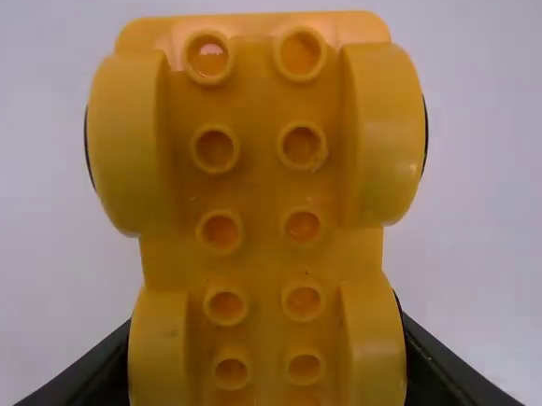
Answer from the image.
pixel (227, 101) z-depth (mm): 70
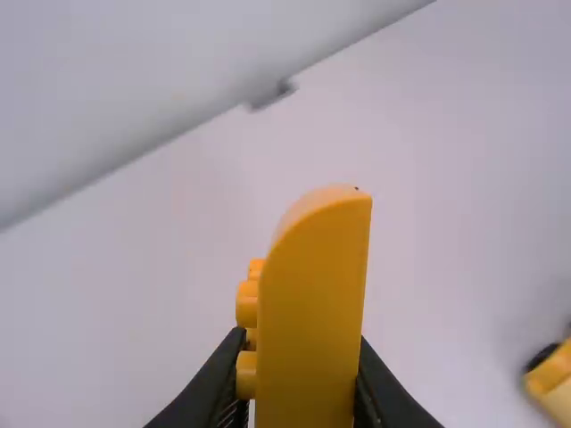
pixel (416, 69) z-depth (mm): 441
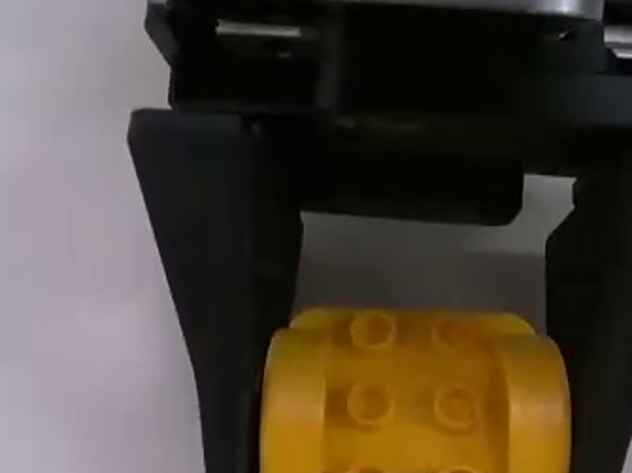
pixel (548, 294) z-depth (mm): 166
